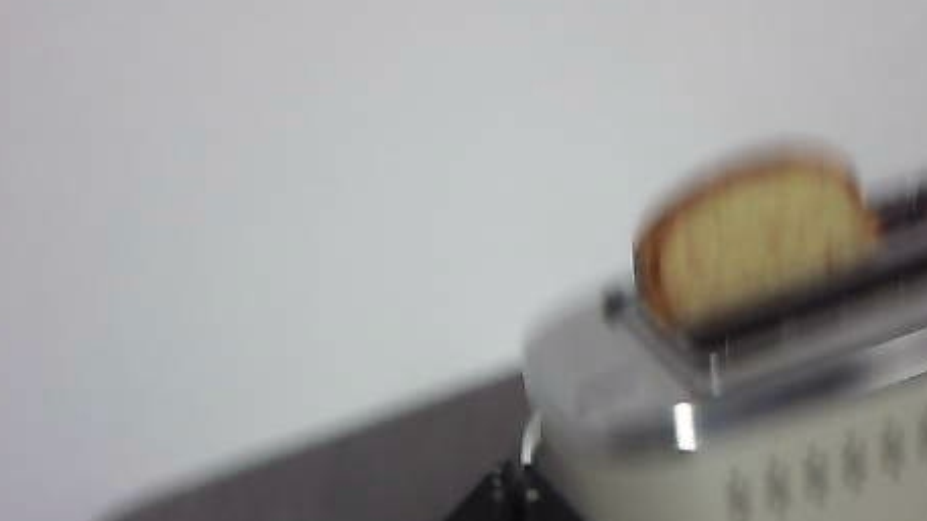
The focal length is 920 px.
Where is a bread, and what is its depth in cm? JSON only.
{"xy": [779, 220], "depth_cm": 38.9}
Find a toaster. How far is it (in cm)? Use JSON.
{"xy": [885, 469], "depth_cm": 30.9}
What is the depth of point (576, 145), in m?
0.790
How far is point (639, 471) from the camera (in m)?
0.307
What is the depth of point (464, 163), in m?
0.780
